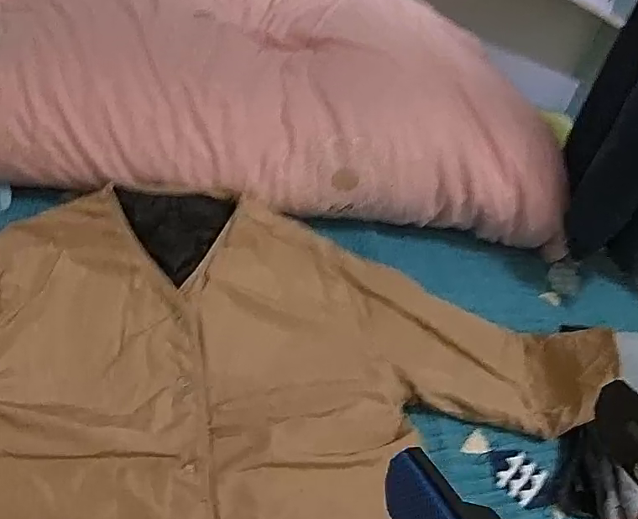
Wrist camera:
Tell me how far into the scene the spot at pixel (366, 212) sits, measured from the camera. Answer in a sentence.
The z-distance from the camera to the spot at pixel (366, 212) is 70.3 centimetres.
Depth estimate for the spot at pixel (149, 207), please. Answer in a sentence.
The z-distance from the camera to the spot at pixel (149, 207) is 59.2 centimetres.
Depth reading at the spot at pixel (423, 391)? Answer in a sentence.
The camera sees the spot at pixel (423, 391) at a depth of 55.1 centimetres.
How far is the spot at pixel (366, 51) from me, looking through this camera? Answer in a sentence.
Looking through the camera, the spot at pixel (366, 51) is about 68.2 centimetres away.
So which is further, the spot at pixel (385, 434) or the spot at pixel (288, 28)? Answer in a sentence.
Of the spot at pixel (385, 434) and the spot at pixel (288, 28), the camera is farther from the spot at pixel (288, 28).
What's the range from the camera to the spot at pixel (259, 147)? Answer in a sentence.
The spot at pixel (259, 147) lies at roughly 62.2 centimetres from the camera.
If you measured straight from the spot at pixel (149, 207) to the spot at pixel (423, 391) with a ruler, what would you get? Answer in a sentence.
The direct distance between the spot at pixel (149, 207) and the spot at pixel (423, 391) works out to 37.7 centimetres.
